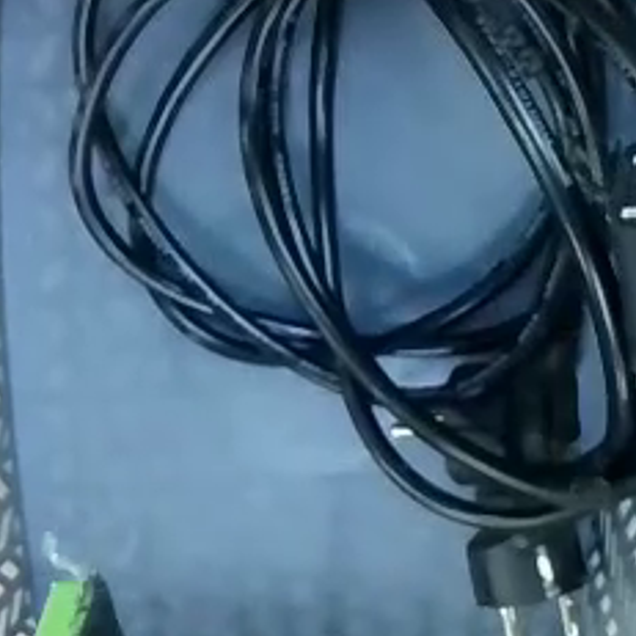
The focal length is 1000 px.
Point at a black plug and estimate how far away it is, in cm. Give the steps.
Position in the image: (524, 571)
Edge pixels: (476, 596), (580, 587)
Span in pixels = √((580 - 476)² + (596 - 587)²) = 104 px
Real span ≈ 3.2 cm
Depth = focal length · real span / span in pixels = 1000 · 3.2 / 104 = 30.8 cm
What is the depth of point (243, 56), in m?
0.28
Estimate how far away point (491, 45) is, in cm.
26.5
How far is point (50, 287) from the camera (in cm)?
31.2
